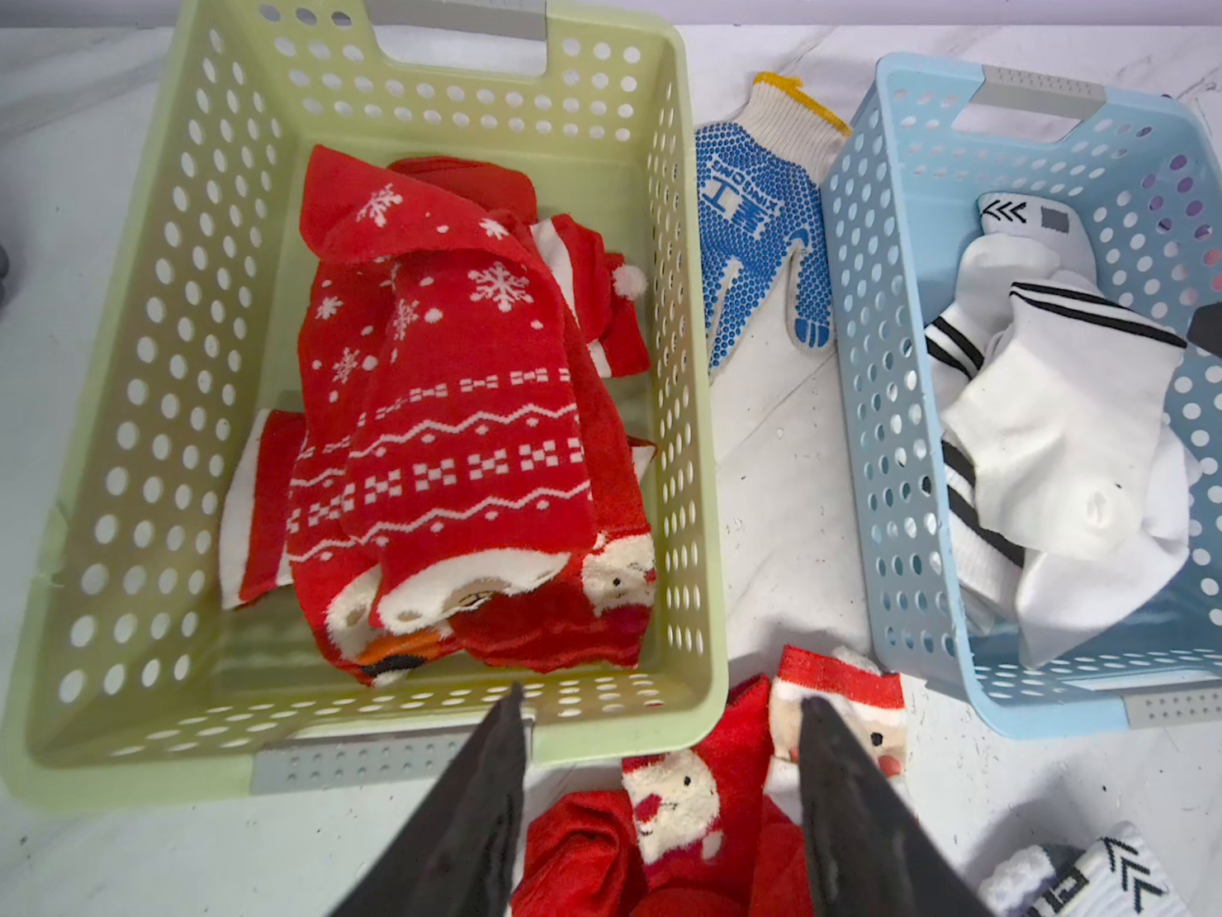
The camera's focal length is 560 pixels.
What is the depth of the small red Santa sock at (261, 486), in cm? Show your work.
Actual size ≈ 7.8 cm
Edge pixels: (250, 602), (269, 411)
Size in the image = √((269 − 250)² + (602 − 411)²) = 192 px
Depth = focal length × actual size ÷ size in the image = 560 × 7.8 ÷ 192 = 22.8 cm
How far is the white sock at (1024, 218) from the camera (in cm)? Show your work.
Actual size ≈ 8.2 cm
Edge pixels: (980, 197), (1092, 251)
Size in the image = √((1092 − 980)² + (251 − 197)²) = 124 px
Depth = focal length × actual size ÷ size in the image = 560 × 8.2 ÷ 124 = 37.0 cm
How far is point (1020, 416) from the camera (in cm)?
26.4
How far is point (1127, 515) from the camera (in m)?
0.247
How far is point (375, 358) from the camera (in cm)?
22.0
